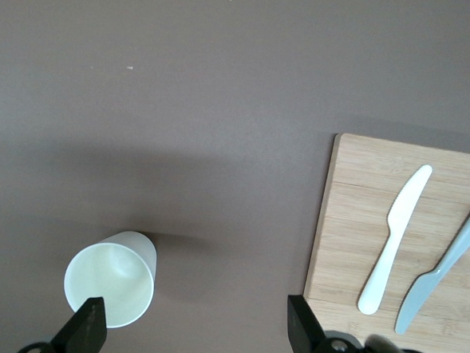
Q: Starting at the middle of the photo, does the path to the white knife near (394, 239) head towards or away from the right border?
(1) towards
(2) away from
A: 1
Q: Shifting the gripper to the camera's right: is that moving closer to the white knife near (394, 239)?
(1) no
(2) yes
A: 2
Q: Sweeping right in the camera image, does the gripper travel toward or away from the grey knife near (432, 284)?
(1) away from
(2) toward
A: 2
